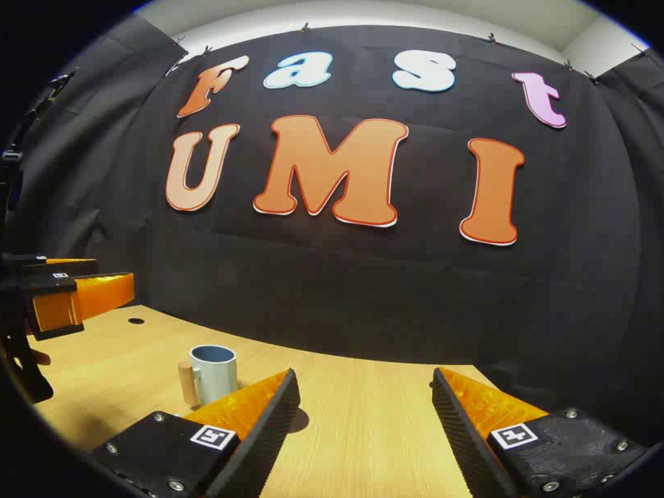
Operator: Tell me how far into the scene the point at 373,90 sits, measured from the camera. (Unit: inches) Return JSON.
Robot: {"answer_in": 22.5}
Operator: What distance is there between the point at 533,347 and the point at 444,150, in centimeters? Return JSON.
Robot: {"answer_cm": 63.0}
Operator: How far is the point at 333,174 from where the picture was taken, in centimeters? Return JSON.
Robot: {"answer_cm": 58.6}
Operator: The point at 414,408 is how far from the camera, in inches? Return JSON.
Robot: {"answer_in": 13.9}
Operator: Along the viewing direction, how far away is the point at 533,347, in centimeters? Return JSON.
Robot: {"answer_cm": 49.6}
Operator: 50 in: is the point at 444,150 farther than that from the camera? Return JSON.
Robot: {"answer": false}
